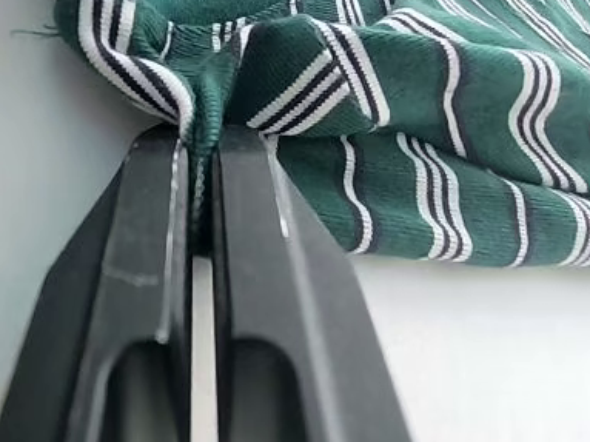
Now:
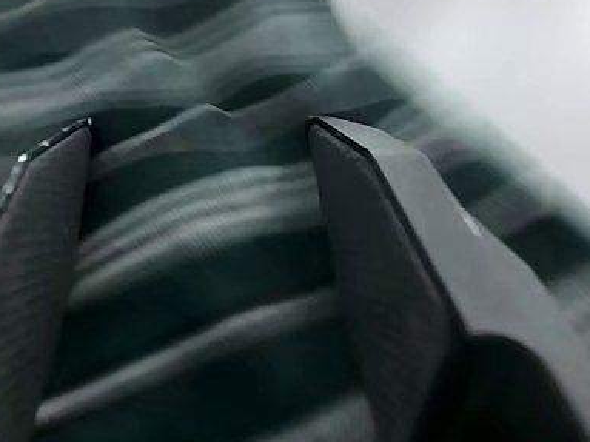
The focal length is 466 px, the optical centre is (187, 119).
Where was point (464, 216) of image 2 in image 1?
on the gripper
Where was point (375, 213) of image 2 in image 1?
on the gripper
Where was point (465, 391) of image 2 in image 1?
on the gripper
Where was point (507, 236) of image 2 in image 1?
on the gripper
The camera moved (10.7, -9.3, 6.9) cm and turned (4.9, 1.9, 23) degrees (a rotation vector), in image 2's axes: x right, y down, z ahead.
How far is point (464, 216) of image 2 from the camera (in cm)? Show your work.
Same point in image 1: it moves with the camera, so can't triangulate
Depth ≈ 5.8 cm
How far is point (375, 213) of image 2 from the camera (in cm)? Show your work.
Same point in image 1: it moves with the camera, so can't triangulate
Depth ≈ 6.3 cm
